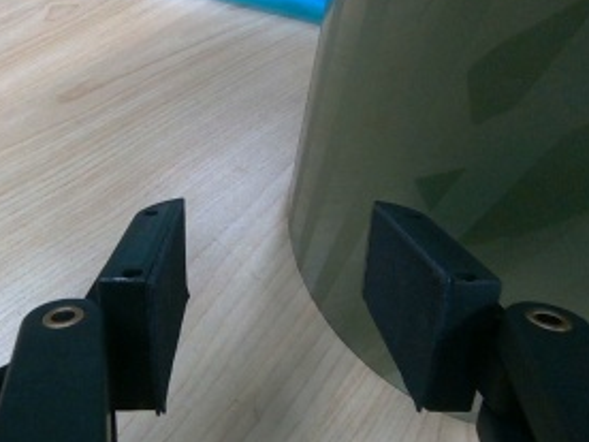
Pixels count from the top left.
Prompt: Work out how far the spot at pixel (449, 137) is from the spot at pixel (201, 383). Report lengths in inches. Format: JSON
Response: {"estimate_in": 4}

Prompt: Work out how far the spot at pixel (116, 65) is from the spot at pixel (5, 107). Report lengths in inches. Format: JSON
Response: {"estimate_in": 2}

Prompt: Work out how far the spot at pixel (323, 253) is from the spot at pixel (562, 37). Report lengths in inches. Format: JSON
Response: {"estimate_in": 4}

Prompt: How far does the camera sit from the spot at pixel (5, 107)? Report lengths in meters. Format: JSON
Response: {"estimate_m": 0.20}

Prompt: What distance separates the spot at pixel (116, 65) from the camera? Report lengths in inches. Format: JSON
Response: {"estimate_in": 9}

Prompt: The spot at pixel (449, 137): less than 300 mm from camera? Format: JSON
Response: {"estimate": true}

